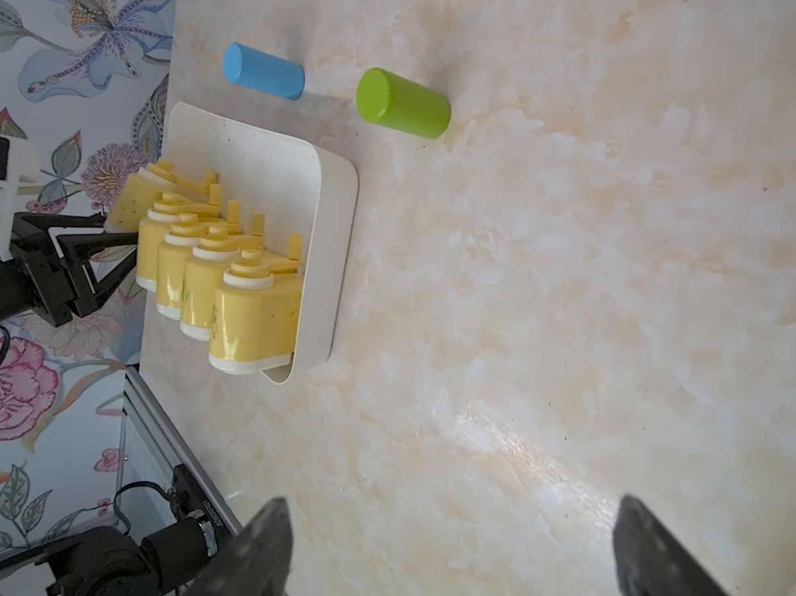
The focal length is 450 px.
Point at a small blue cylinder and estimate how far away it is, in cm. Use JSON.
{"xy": [256, 70], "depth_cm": 35.7}
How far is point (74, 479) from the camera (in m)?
0.714
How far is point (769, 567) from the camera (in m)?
0.200
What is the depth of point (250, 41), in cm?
44.0
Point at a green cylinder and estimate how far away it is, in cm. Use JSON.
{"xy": [402, 105], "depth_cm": 26.2}
